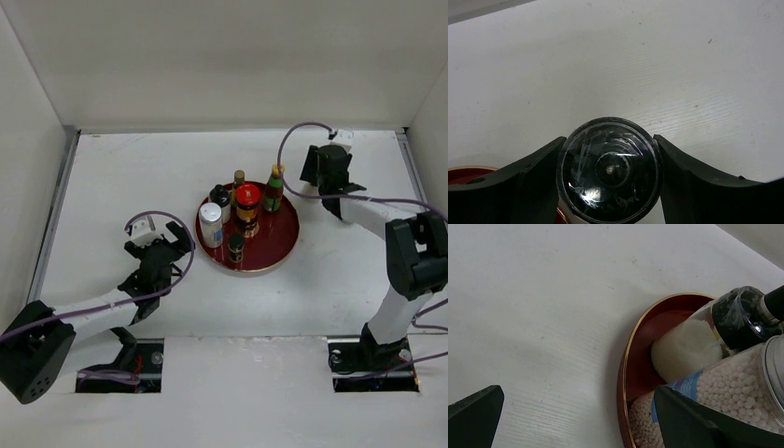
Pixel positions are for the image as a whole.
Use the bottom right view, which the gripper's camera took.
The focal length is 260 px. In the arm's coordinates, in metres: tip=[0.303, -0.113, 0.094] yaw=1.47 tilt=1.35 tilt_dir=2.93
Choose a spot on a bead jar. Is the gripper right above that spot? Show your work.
Bead jar: at (737, 392)
Spot straight below the gripper: (536, 420)
Offset right in the image ≈ 0.082 m
Offset up in the image ≈ -0.001 m
Image right, in the arm's axes = (cos(yaw), sin(yaw)) = (cos(1.47), sin(1.47)) = (0.101, 0.995)
Image up, in the arm's axes = (-sin(yaw), cos(yaw)) = (-0.995, 0.101)
Move = offset right · image right + offset up · image up = 0.082 · (0.101, 0.995) + (-0.001) · (-0.995, 0.101) = (0.009, 0.081) m
New position = tip + move = (0.303, -0.113) + (0.009, 0.081) = (0.312, -0.032) m
Length of the move = √(0.009² + 0.081²) = 0.081 m
Lined up (within 0.02 m)? 0.081 ≥ 0.02, so no
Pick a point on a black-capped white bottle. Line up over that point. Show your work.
Black-capped white bottle: at (691, 342)
Spot straight below the gripper: (536, 420)
Offset right in the image ≈ 0.122 m
Offset up in the image ≈ 0.072 m
Image right, in the arm's axes = (cos(yaw), sin(yaw)) = (cos(1.47), sin(1.47)) = (0.101, 0.995)
Image up, in the arm's axes = (-sin(yaw), cos(yaw)) = (-0.995, 0.101)
Move = offset right · image right + offset up · image up = 0.122 · (0.101, 0.995) + 0.072 · (-0.995, 0.101) = (-0.059, 0.129) m
New position = tip + move = (0.303, -0.113) + (-0.059, 0.129) = (0.244, 0.016) m
Length of the move = √((-0.059)² + 0.129²) = 0.142 m
Already lined up (within 0.02 m)? 0.142 ≥ 0.02, so no
